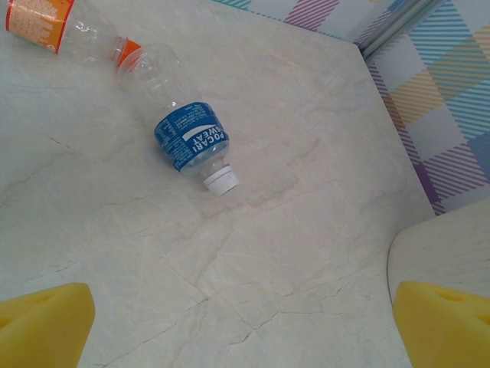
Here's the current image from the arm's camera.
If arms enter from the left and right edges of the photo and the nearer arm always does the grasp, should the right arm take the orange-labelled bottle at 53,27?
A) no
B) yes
A
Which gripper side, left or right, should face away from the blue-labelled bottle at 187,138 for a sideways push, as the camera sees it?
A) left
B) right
B
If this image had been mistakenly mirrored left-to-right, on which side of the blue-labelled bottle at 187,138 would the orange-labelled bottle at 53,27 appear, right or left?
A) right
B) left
A
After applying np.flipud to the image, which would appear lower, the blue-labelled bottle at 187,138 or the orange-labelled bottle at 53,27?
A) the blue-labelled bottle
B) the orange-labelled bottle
B
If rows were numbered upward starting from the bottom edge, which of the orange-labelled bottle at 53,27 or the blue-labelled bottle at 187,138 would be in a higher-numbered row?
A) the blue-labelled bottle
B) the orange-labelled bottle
B
